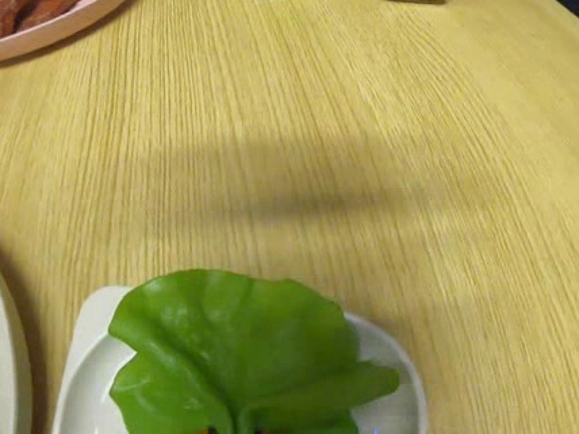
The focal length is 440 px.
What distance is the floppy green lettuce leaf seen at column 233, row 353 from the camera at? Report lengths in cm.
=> Maybe 14.4 centimetres.
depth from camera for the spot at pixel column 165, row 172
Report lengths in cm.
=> Depth: 21.8 centimetres.
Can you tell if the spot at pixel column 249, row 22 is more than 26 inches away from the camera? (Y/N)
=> N
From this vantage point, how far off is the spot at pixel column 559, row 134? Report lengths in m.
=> 0.243 metres from the camera.
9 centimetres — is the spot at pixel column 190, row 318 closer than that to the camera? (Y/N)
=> N
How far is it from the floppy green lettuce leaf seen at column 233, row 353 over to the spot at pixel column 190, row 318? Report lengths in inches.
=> Around 0.8 inches.
